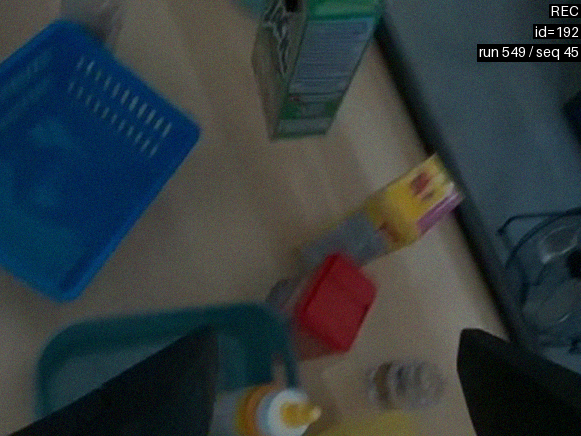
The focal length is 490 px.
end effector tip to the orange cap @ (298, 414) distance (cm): 16.9
